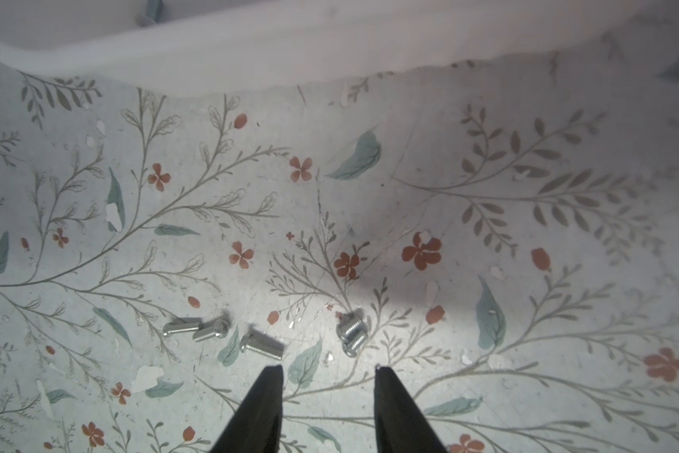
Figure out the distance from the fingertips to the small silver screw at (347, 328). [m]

0.040

